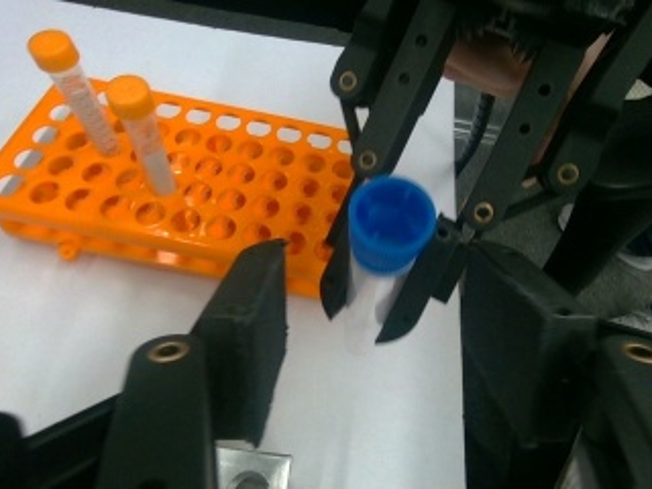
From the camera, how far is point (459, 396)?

28.1 cm.

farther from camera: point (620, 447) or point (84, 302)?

Point (84, 302).

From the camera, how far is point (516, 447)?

37.3 cm.

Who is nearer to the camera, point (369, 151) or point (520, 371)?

Point (520, 371).

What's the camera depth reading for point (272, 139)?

31.3 cm.

